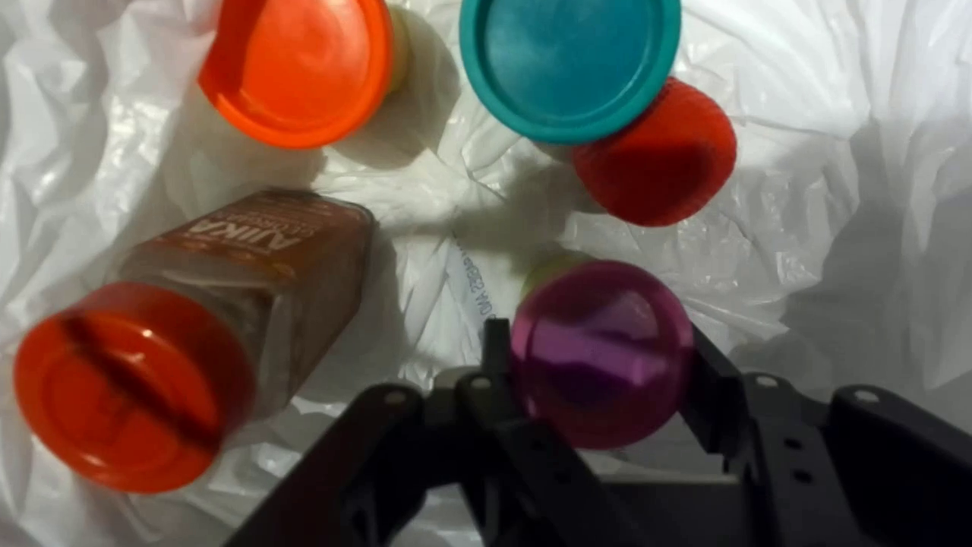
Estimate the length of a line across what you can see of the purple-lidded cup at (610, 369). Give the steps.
Actual span ≈ 4.8 cm
Opposite edges: (559, 277), (647, 434)
Span in pixels = √((647 - 559)² + (434 - 277)²) = 180 px
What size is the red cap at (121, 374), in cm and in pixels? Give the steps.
Actual span ≈ 4.1 cm
Opposite edges: (51, 317), (216, 452)
Span in pixels = √((216 - 51)² + (452 - 317)²) = 213 px
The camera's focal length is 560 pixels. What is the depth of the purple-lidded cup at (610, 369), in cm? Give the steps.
Distance from the camera = focal length × actual span / span in pixels = 560 × 4.8 / 180 = 14.9 cm
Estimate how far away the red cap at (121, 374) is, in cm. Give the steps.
Distance from the camera = focal length × actual span / span in pixels = 560 × 4.1 / 213 = 10.8 cm
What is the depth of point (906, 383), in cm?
19.8
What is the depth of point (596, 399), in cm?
15.1
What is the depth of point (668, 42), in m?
0.126
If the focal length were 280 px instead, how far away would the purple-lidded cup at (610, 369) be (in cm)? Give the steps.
Distance from the camera = focal length × actual span / span in pixels = 280 × 4.8 / 180 = 7.5 cm
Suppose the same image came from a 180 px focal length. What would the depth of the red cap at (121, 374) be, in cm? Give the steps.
Distance from the camera = focal length × actual span / span in pixels = 180 × 4.1 / 213 = 3.5 cm
